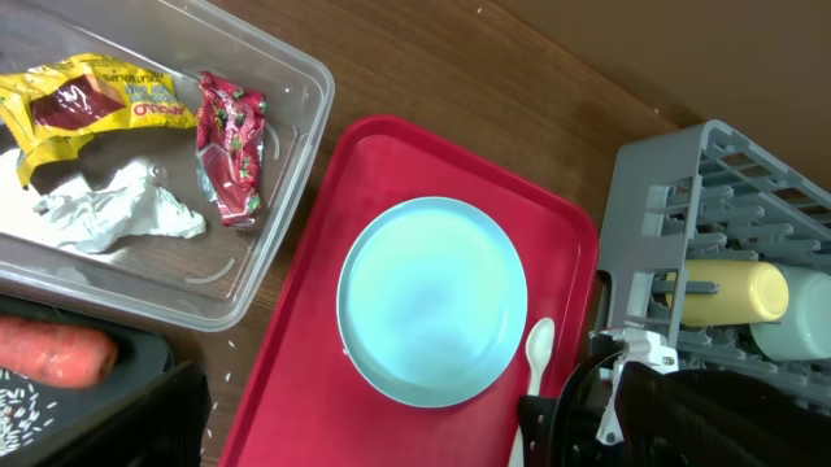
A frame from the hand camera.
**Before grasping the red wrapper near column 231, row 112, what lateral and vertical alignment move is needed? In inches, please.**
left 5.7 inches, then up 0.5 inches

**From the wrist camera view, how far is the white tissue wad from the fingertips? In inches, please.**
about 12.0 inches

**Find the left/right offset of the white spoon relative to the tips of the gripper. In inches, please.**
right 5.0 inches

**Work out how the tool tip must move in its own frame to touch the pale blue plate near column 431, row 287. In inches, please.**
right 0.6 inches, then down 5.7 inches, then forward 10.3 inches

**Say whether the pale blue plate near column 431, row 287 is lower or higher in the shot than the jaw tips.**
higher

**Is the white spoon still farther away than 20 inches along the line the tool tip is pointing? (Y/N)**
N

